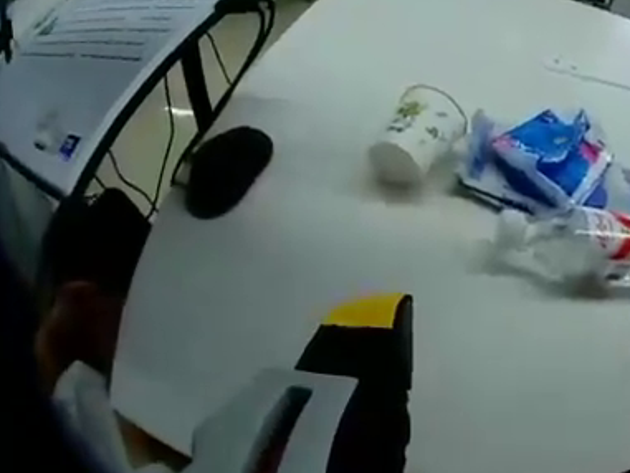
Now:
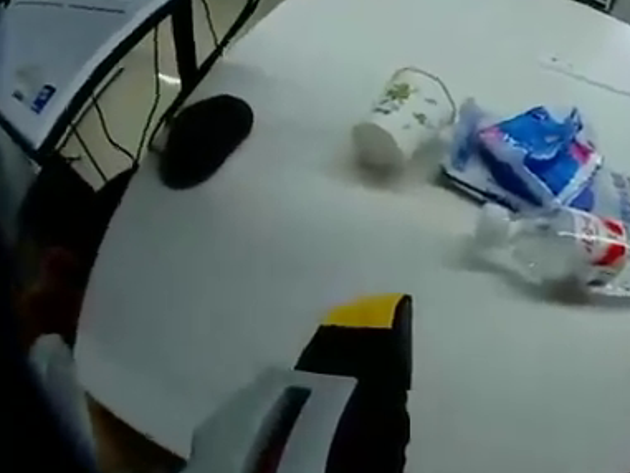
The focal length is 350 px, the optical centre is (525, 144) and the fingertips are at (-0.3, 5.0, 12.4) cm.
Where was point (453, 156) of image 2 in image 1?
[469, 166]
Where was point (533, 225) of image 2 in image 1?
[549, 226]
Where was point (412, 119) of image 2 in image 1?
[426, 134]
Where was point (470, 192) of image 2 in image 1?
[487, 199]
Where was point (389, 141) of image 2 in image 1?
[407, 158]
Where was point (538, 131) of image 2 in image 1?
[547, 134]
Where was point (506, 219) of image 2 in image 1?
[524, 222]
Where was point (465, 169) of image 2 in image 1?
[481, 178]
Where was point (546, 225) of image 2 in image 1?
[562, 225]
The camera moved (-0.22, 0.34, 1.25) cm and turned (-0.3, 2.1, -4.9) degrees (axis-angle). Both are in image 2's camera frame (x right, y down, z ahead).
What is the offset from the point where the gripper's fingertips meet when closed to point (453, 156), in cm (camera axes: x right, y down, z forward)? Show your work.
Same point in image 1: (469, 166)
Lens distortion: small
With the camera's turn undone = (469, 166) rotated by (0.3, -2.1, 4.9) degrees = (454, 159)
Shift in y = 159 - 156 = 3 px, too small to triangulate
Estimated depth ≈ 30.6 cm
Right of the camera = (x - centre x) · depth / focal length = (453 - 525) · 30.6 / 350 = -6.3 cm
Down from the camera = (y - centre y) · depth / focal length = (156 - 144) · 30.6 / 350 = 1.0 cm
Offset = (right, down, depth) - fingertips = (-6.3, 1.0, 30.6) - (-0.3, 5.0, 12.4) = (-6.0, -4.0, 18.2) cm
Between the fingers? no
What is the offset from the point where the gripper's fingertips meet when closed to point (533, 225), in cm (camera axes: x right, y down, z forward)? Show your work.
Same point in image 1: (549, 226)
Lens distortion: small
With the camera's turn undone = (549, 226) rotated by (0.3, -2.1, 4.9) degrees = (529, 225)
Shift in x = 529 - 533 = -4 px, too small to triangulate
Estimated depth ≈ 25.5 cm
Right of the camera = (x - centre x) · depth / focal length = (533 - 525) · 25.5 / 350 = 0.6 cm
Down from the camera = (y - centre y) · depth / focal length = (225 - 144) · 25.5 / 350 = 5.9 cm
Offset = (right, down, depth) - fingertips = (0.6, 5.9, 25.5) - (-0.3, 5.0, 12.4) = (0.9, 0.9, 13.1) cm
Between the fingers? no
